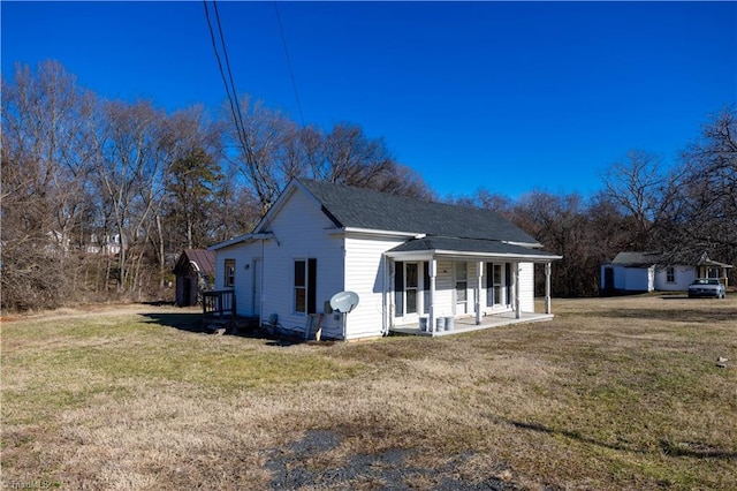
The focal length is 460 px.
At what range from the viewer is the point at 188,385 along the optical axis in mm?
7316

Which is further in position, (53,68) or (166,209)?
(166,209)

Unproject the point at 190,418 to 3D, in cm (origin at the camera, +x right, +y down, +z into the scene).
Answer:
(-218, 212, 563)

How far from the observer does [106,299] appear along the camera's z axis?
25250 mm

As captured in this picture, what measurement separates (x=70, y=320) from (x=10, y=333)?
10.2 ft

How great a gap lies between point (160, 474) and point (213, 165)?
34166mm

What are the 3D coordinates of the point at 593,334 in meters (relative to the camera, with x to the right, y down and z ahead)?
(6.39, 2.53, 13.05)

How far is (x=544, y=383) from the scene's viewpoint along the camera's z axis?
7.37 m

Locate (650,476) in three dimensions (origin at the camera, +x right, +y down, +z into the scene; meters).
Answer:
(2.45, 2.01, 4.00)

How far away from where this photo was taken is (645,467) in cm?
420

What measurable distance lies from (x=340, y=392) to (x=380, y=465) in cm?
265

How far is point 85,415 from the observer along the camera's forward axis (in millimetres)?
5738

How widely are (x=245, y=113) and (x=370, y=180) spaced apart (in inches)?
452

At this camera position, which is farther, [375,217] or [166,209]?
[166,209]

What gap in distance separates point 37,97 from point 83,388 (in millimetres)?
26365

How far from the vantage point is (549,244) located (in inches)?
1586

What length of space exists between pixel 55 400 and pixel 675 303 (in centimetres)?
2923

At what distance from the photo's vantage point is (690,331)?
1385 cm

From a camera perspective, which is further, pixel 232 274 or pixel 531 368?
pixel 232 274

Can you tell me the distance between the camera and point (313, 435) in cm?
515

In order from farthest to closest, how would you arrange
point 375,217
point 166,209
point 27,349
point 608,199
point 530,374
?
point 608,199, point 166,209, point 375,217, point 27,349, point 530,374

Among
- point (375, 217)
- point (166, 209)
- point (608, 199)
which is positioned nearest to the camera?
point (375, 217)

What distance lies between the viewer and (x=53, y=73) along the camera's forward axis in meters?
26.9
